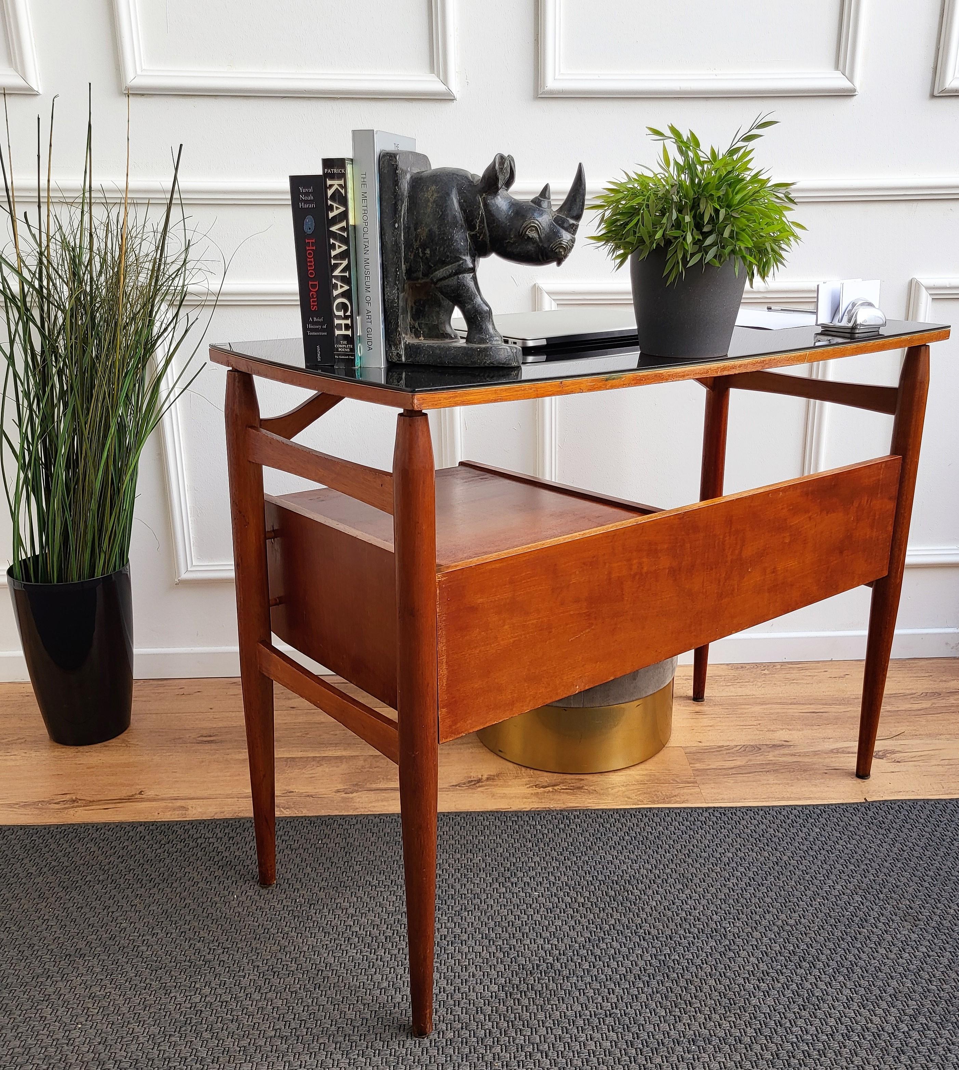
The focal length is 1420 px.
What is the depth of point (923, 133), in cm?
254.5
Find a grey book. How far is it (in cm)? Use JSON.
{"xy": [370, 238], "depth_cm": 168.6}
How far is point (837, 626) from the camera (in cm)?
282.4
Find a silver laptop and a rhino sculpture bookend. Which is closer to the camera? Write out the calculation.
Silver laptop: pixel (564, 328), depth ≈ 194.5 cm
Rhino sculpture bookend: pixel (453, 250), depth ≈ 169.9 cm
Compare the depths: 169.9 < 194.5
Closer to the camera: rhino sculpture bookend
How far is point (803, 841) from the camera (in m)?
2.13
